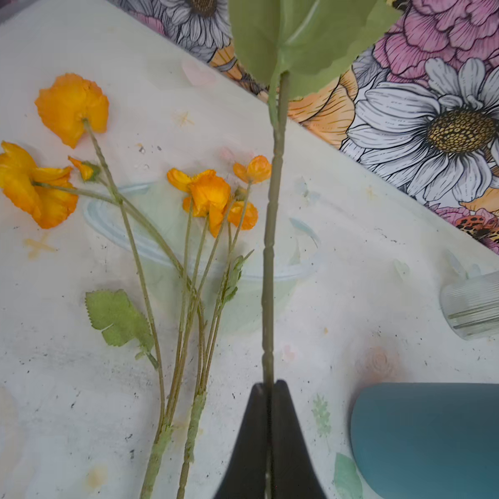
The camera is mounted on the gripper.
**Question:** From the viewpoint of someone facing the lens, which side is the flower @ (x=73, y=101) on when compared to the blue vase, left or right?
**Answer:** right

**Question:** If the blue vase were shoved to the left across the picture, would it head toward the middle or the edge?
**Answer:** the middle

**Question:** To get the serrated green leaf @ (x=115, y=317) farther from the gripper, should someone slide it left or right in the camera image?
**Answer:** left

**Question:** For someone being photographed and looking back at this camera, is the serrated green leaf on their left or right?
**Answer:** right

